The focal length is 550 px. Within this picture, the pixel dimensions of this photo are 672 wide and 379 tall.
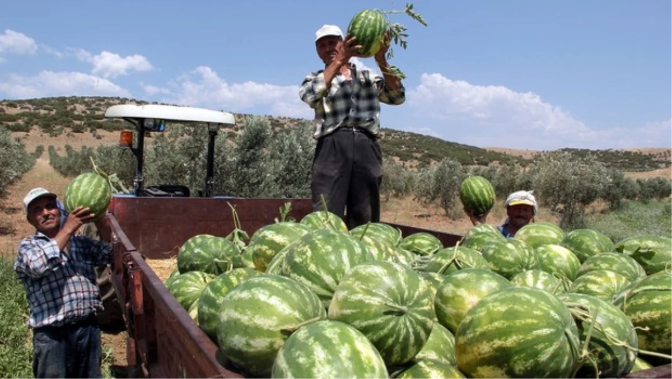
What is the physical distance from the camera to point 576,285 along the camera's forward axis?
2.48m

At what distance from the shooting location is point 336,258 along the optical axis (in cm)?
204

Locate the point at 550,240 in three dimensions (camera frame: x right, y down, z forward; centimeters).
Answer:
(137, 33, 348)

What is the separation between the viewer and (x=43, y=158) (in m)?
41.1

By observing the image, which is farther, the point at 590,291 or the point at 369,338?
the point at 590,291

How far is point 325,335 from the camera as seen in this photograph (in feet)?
4.81

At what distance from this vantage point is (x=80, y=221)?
162 inches

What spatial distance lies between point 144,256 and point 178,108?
3.25 metres

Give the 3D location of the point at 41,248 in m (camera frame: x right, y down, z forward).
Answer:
(-2.05, 0.41, 3.79)

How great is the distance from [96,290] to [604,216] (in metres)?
23.6

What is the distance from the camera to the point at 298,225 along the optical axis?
2.95 m

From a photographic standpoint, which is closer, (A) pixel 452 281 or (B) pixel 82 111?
(A) pixel 452 281

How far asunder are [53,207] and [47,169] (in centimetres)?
3080

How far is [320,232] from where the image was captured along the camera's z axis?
2229mm

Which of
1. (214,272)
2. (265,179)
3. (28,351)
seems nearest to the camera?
(214,272)

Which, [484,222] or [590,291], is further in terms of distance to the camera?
[484,222]

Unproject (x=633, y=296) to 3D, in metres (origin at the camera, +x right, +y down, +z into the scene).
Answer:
(1.15, 0.41, 2.10)

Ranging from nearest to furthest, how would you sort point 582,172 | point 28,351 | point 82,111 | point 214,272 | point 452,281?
point 452,281 < point 214,272 < point 28,351 < point 582,172 < point 82,111

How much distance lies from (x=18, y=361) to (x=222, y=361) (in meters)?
4.59

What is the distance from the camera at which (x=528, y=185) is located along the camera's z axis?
26.8 metres

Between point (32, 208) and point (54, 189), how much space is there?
19.6m

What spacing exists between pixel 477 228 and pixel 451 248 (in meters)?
0.96

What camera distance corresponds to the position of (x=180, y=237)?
5.48 meters
